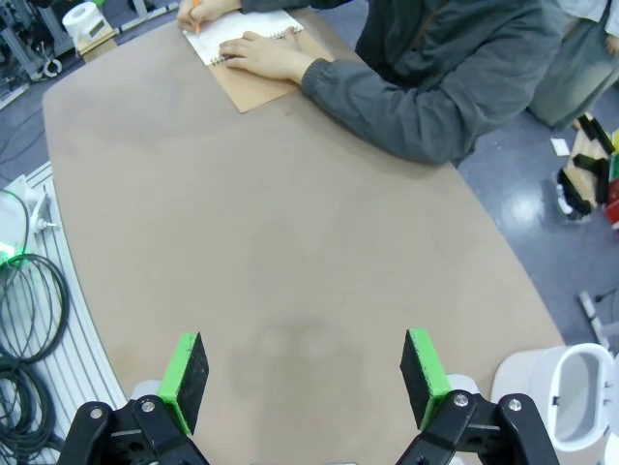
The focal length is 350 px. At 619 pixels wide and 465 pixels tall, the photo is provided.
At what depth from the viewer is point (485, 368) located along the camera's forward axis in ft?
1.42

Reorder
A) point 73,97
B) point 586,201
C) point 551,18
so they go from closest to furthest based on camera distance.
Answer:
point 551,18 < point 73,97 < point 586,201

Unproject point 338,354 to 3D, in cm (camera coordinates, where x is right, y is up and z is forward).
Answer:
(3.6, -14.3, 43.4)

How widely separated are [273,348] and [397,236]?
22.9 centimetres

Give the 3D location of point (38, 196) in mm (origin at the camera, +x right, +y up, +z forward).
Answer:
(-600, 102, 605)

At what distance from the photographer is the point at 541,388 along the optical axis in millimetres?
315

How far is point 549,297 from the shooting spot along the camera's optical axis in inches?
54.80

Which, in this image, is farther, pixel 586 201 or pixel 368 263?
pixel 586 201

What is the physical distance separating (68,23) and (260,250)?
185.2 cm

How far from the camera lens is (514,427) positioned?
0.244ft

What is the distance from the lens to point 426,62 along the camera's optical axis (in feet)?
1.82

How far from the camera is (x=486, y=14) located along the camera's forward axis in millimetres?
396

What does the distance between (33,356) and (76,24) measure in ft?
5.49

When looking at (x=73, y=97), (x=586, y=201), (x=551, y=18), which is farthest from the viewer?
(x=586, y=201)

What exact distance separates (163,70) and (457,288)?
2.064 feet

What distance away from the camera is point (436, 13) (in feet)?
1.51

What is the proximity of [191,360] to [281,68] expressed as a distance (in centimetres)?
52.9

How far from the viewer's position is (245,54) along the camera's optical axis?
545 millimetres

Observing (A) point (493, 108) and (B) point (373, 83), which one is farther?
(B) point (373, 83)

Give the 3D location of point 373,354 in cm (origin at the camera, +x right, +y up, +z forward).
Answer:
(8.3, -14.5, 43.6)

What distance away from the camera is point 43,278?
0.56m

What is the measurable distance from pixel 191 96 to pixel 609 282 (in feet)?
6.98
